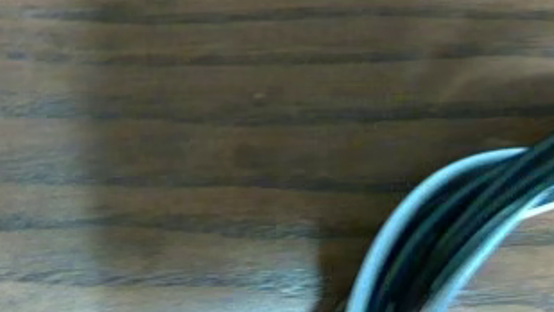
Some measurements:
Question: depth from camera for the spot at (429, 40)
(in inches) Leave out the unit.
Answer: 4.7

Question: Is the separation between the spot at (174, 81) and the camera under 10 inches? Write 1 for yes and 0 for no.
Answer: 1

Question: How far off is the spot at (443, 138) from whoever took this picture? (in inches) Leave out the unit.
Answer: 4.8

Question: What's the as-the-crow-flies distance from the spot at (103, 280) to the spot at (429, 40)? (in inches) Leave out the unit.
Answer: 3.3

